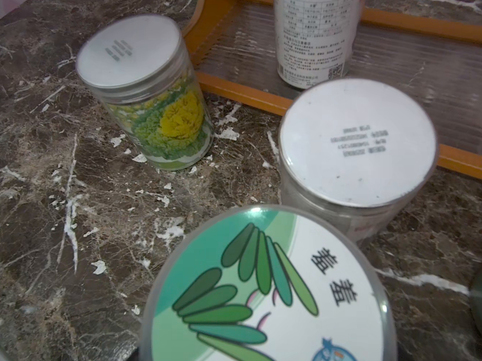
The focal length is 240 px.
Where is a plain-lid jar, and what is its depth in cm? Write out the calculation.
Position in the image: (356, 134)
Edge pixels: (283, 117), (419, 188)
Size in pixels = √((419 - 283)² + (188 - 117)²) = 153 px
Physical size ≈ 8.1 cm
Depth = focal length × physical size / size in pixels = 240 × 8.1 / 153 = 12.7 cm
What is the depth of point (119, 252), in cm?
23.1
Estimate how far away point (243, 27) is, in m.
0.353
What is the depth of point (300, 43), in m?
0.233
